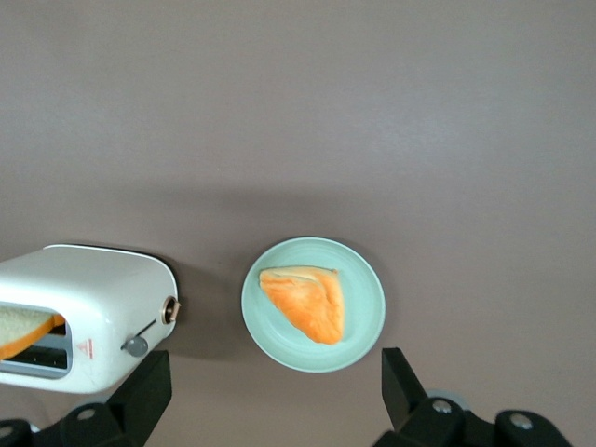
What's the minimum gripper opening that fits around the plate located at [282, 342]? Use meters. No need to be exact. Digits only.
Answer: 0.20
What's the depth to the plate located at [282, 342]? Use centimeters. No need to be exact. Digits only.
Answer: 53
